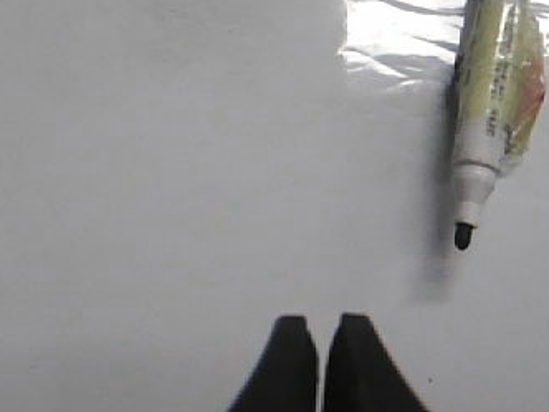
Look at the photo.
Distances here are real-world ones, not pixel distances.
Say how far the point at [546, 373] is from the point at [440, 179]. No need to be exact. Looks like 7 cm.
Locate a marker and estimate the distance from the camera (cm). [498, 76], 25 cm
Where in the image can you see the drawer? The camera can't see the drawer from here.
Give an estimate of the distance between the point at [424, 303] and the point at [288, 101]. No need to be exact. I get 8 cm.
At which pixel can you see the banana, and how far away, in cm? The camera can't see the banana from here.
